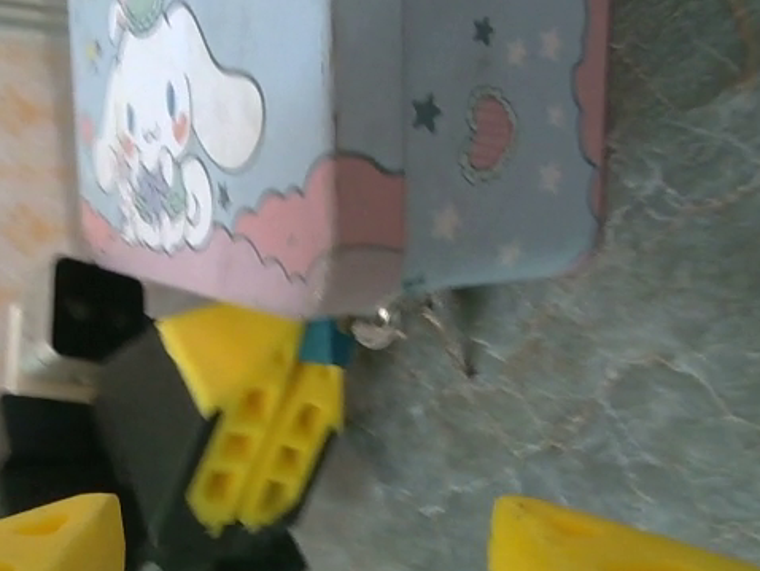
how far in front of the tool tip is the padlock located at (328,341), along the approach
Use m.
0.074
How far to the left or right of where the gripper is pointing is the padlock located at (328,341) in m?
right by 0.006
